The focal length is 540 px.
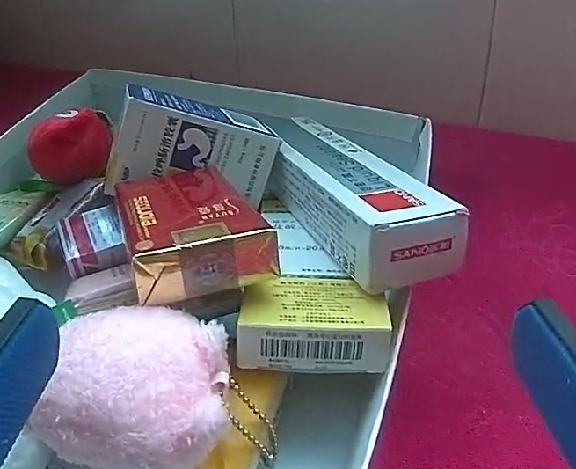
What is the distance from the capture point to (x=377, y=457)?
208mm

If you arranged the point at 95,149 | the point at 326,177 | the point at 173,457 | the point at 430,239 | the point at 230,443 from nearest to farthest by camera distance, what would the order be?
the point at 173,457 → the point at 230,443 → the point at 430,239 → the point at 326,177 → the point at 95,149

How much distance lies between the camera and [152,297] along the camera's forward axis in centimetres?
18.8

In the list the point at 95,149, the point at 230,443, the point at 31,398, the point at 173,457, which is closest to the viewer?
the point at 31,398

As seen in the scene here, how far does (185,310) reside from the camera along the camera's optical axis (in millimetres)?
197

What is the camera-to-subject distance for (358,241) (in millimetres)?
205

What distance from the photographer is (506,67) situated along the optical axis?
36.2 centimetres

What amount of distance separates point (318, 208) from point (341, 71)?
0.661 ft

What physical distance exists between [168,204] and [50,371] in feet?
0.385

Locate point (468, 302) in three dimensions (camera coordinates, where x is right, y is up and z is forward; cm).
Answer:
(9.2, -3.7, 26.9)

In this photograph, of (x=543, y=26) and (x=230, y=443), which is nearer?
(x=230, y=443)

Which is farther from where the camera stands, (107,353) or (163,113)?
(163,113)

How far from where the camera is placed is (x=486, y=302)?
26.9cm

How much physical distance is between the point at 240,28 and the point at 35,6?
8.28 inches

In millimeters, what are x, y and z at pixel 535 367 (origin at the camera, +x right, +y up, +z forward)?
(50, -28, 100)

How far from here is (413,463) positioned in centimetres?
20.5

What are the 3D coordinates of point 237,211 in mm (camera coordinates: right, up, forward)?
(-19, 9, 209)

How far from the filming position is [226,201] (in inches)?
8.61

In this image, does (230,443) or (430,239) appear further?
(430,239)

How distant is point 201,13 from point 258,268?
0.282 meters

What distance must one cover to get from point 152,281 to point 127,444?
6.0 cm

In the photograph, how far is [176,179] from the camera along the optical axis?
245mm

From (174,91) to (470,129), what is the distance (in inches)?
8.85
